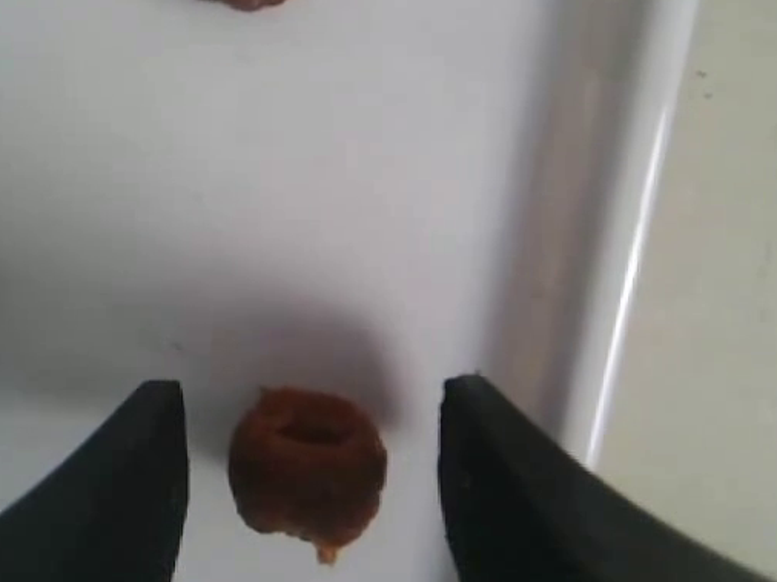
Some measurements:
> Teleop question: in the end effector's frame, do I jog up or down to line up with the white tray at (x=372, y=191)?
up
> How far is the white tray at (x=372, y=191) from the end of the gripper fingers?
1.7 inches
